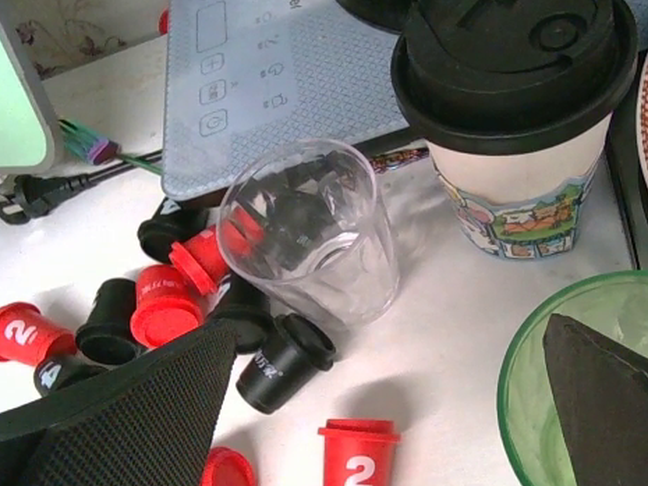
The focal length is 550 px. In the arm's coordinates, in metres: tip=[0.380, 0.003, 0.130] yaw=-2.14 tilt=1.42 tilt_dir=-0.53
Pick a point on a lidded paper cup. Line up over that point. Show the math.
Lidded paper cup: pixel (519, 85)
Going straight down, the gripper lands at: (449, 437)
Error right in the picture ≈ 0.050 m
Error up in the picture ≈ 0.077 m
Picture right, in the arm's axes = (cos(yaw), sin(yaw)) = (cos(-2.14), sin(-2.14)) = (-0.539, -0.842)
Picture up, in the arm's axes = (-sin(yaw), cos(yaw)) = (0.842, -0.539)
Move = error right × picture right + error up × picture up = 0.050 × (-0.539, -0.842) + 0.077 × (0.842, -0.539) = (0.038, -0.084) m
Target = tip + move = (0.380, 0.003) + (0.038, -0.084) = (0.418, -0.081) m
Distance to move = √(0.038² + (-0.084)²) = 0.092 m
Lined up already (within 0.02 m)? 0.092 ≥ 0.02, so no
